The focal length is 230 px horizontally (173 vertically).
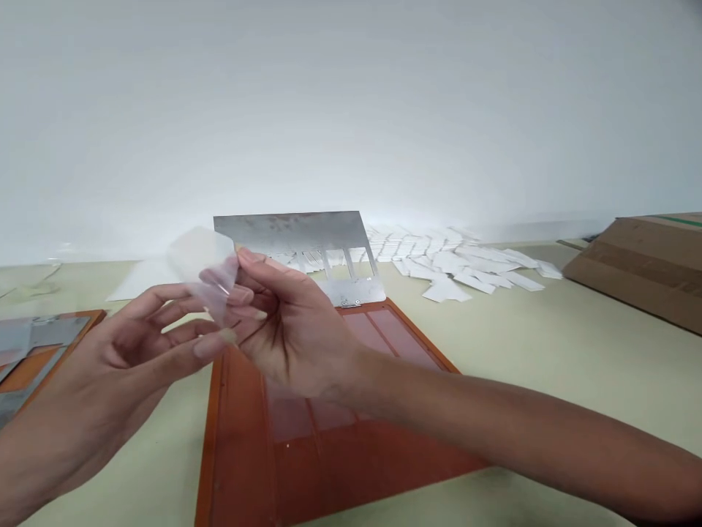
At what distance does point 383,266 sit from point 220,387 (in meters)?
0.457

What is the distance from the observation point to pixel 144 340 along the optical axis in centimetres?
13.0

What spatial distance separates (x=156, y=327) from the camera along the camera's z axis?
143 mm

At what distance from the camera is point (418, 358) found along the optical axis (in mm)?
339

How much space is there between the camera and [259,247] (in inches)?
15.31

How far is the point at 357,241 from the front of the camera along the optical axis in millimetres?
460

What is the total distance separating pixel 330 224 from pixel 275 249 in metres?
0.126

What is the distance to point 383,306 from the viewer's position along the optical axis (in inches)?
16.98

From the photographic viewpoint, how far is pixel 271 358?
0.134 m

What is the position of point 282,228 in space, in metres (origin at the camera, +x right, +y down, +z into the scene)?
(-0.127, -0.086, 0.412)

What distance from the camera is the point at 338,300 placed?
1.354ft

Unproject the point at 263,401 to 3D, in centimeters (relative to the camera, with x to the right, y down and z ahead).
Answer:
(-9.5, 20.0, 23.8)

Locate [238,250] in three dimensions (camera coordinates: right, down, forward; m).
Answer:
(-0.072, -0.011, 0.139)

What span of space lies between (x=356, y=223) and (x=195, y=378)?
0.422 meters

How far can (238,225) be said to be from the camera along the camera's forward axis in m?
0.385

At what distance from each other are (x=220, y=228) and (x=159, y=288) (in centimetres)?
28.3
